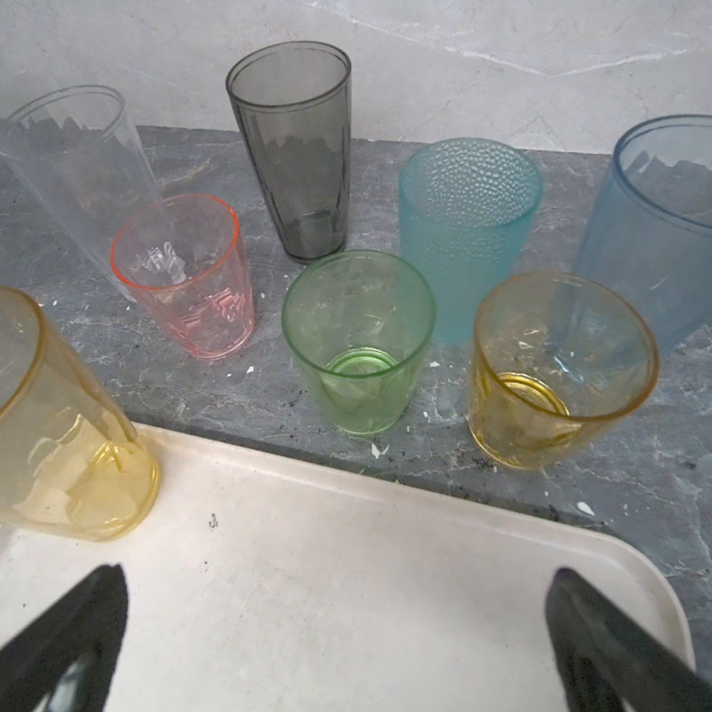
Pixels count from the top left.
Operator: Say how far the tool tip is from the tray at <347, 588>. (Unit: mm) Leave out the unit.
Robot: 162
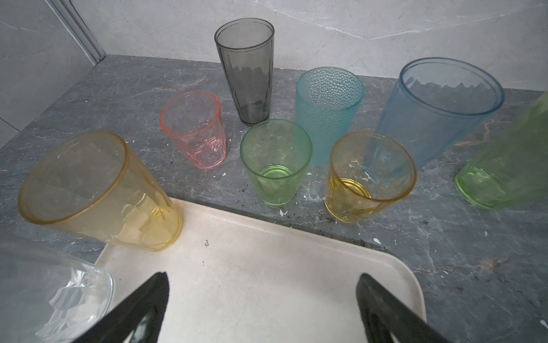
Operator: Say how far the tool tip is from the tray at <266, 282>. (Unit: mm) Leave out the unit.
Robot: 152
